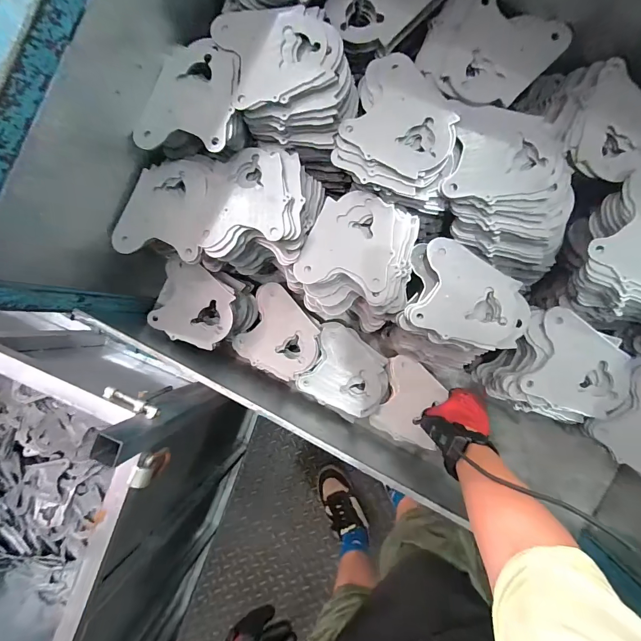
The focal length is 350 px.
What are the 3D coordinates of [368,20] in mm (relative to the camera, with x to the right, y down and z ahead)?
(69, -429, 501)

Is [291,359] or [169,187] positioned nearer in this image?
[169,187]

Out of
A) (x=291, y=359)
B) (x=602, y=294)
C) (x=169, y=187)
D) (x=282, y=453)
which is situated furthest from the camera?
(x=282, y=453)

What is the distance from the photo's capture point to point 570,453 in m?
0.624

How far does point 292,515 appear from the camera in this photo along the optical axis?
1.100 meters

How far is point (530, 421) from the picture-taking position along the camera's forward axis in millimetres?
649

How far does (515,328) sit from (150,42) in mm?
664

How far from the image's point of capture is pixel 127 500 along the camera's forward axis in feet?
1.769

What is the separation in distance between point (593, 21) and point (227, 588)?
5.377 ft

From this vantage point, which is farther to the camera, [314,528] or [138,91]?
[314,528]

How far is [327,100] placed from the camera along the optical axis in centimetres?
47.1

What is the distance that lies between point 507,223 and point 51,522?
1.566m

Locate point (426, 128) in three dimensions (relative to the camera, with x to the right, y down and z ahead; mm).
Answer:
(146, -263, 481)

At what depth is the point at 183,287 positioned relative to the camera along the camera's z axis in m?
0.588

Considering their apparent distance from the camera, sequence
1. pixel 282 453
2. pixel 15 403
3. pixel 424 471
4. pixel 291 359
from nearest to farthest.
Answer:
1. pixel 291 359
2. pixel 424 471
3. pixel 282 453
4. pixel 15 403

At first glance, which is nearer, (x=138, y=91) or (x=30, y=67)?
(x=30, y=67)

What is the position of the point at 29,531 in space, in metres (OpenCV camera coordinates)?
(-1.045, 0.759, 1.261)

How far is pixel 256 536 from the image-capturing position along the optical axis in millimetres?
1136

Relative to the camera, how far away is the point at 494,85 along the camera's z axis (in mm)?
484

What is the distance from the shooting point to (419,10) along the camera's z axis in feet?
1.608

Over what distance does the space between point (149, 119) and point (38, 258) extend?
0.247 meters

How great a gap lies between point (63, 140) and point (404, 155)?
0.430m

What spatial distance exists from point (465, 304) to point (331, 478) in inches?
27.81
